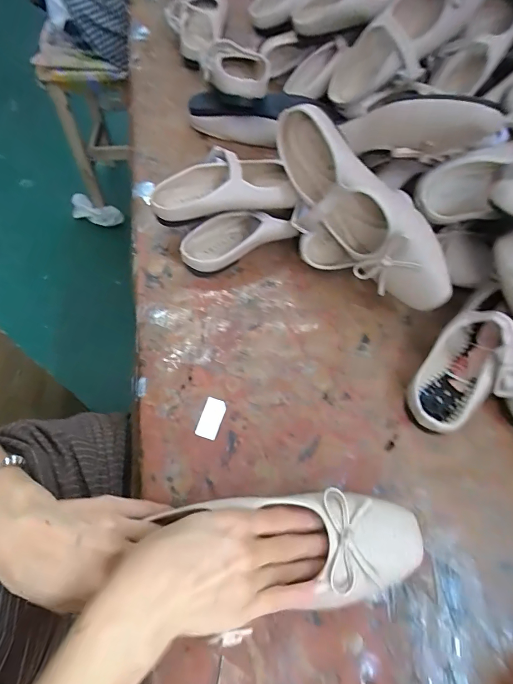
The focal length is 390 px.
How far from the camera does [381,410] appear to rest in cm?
40.1

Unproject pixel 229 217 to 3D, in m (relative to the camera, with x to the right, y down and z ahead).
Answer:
(-0.034, -0.155, 0.481)

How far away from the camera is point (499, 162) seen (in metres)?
0.403

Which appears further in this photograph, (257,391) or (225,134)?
(225,134)

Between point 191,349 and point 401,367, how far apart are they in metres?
0.230

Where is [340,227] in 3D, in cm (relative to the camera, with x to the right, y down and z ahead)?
(9.7, -13.2, 44.7)

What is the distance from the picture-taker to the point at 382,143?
396 millimetres

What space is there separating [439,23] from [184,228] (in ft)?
1.331

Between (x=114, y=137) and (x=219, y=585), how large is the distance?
1621 mm

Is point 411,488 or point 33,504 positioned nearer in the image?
point 33,504

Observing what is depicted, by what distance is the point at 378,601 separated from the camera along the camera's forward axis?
32.2 centimetres

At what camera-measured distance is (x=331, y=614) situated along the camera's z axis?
31.9cm

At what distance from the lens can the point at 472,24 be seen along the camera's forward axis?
498 millimetres

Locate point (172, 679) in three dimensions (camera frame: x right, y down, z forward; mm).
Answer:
(-64, 259, 299)

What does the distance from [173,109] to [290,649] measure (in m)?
0.712

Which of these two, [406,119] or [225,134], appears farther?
[225,134]

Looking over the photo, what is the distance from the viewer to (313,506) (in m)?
0.318

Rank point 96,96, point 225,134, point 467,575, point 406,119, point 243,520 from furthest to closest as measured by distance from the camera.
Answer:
point 96,96 > point 225,134 > point 406,119 > point 467,575 > point 243,520

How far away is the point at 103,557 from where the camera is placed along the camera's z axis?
0.920ft

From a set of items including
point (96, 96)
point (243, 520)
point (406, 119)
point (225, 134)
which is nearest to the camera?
point (243, 520)

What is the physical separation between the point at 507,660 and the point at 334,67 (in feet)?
2.223

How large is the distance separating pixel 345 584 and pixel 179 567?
0.428 feet

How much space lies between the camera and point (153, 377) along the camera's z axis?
41.6 centimetres
